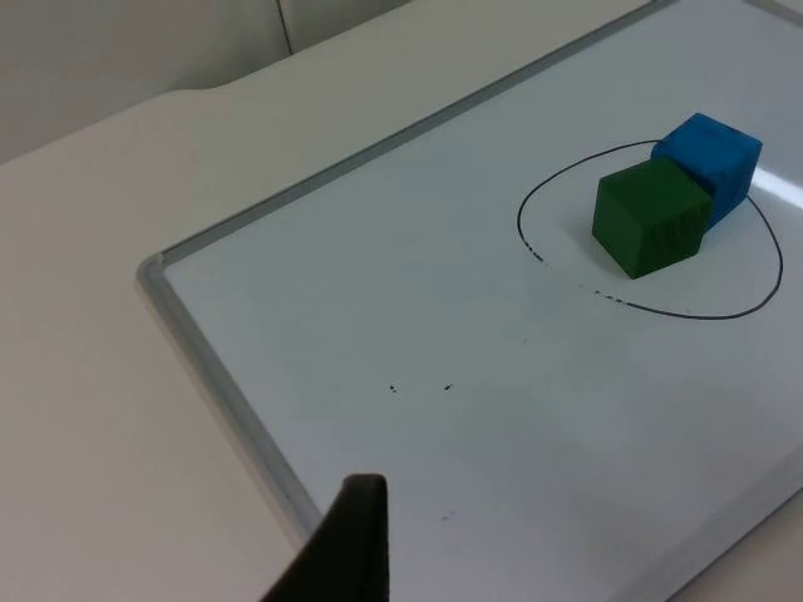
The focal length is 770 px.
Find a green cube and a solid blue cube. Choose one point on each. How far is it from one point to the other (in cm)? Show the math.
Green cube: at (654, 210), depth: about 46.6 cm
Solid blue cube: at (712, 151), depth: about 49.1 cm
Gap across the image: about 6.0 cm
Depth gap = 49.1 - 46.6 = 2.5 cm
Straight-line distance = sqrt(gap across the image^2 + depth gap^2) = sqrt(6.0^2 + 2.5^2) = 6.5 cm
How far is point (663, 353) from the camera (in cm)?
45.8
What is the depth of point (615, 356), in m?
0.46
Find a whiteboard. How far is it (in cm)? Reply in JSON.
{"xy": [575, 444], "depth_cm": 42.5}
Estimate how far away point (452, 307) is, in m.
0.50
